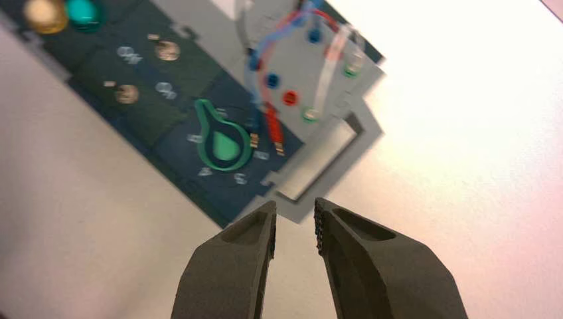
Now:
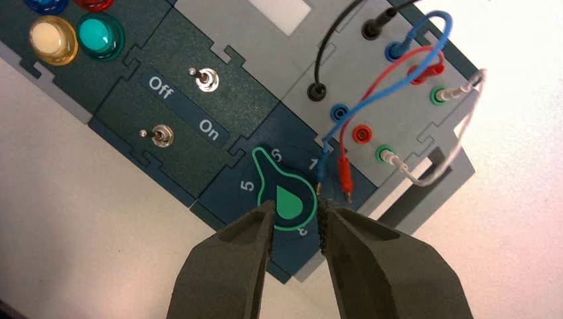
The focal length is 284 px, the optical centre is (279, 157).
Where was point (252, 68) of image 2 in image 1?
[204, 43]
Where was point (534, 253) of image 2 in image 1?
[460, 232]
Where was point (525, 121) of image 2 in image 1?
[441, 113]
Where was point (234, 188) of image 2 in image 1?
[184, 140]
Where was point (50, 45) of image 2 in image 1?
[40, 16]
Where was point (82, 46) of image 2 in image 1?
[68, 20]
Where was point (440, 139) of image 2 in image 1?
[353, 105]
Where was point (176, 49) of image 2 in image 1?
[144, 26]
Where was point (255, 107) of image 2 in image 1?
[203, 73]
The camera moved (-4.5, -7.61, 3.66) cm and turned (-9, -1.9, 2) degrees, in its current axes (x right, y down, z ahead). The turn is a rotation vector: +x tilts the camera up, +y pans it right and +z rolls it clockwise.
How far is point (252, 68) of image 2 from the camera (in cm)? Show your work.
In image 1: (204, 43)
Lens distortion: small
With the camera's turn undone = (204, 43) rotated by (9, 1.9, -2) degrees = (203, -9)
Parallax in y = -9 - 68 = -77 px
Pixels from centre = -9 - 157 = -166 px
Depth = (focal length * move down - pixels from centre * move ahead) / parallax = (284 * (-7.61) - (-166) * 3.66) / (-77) = (-2161.24 - (-607.56)) / (-77) = -1553.68 / (-77) = 20.2 cm
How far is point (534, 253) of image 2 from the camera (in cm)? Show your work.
In image 1: (460, 232)
Lens distortion: small
With the camera's turn undone = (460, 232) rotated by (9, 1.9, -2) degrees = (470, 181)
Parallax in y = 181 - 253 = -72 px
Pixels from centre = 181 - 157 = 24 px
Depth = (focal length * move down - pixels from centre * move ahead) / parallax = (284 * (-7.61) - 24 * 3.66) / (-72) = (-2161.24 - 87.84) / (-72) = -2249.08 / (-72) = 31.2 cm
